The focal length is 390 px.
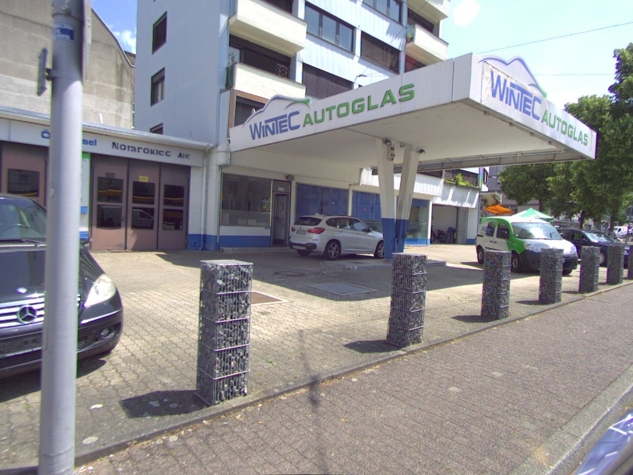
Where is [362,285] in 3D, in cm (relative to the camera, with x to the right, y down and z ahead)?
(94, 96, 821)

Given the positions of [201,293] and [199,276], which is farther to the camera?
[199,276]

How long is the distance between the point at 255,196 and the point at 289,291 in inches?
515

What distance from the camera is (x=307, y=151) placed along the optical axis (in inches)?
610

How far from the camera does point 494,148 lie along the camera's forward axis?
13.7 meters

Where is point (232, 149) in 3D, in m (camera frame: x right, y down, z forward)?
(-3.02, -3.02, 13.88)

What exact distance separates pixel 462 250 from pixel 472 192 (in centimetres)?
851

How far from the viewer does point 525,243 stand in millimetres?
12478

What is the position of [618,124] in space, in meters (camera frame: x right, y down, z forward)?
(18.07, -6.50, 23.98)

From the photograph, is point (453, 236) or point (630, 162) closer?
point (630, 162)

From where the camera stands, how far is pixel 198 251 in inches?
577

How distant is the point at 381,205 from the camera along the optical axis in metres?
12.8

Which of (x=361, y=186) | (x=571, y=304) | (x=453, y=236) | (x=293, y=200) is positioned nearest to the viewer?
(x=571, y=304)

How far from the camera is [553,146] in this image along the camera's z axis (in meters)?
12.8

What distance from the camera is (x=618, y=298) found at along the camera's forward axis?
8.31m

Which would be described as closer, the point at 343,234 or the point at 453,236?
the point at 343,234

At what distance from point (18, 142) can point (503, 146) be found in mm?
15295

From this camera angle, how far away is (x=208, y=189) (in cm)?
1546

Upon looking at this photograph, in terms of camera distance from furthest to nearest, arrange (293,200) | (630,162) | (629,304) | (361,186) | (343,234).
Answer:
1. (630,162)
2. (361,186)
3. (293,200)
4. (343,234)
5. (629,304)

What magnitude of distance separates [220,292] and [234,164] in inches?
361

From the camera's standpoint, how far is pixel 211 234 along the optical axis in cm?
1526

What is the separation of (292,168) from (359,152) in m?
2.96

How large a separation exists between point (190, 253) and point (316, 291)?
796 centimetres
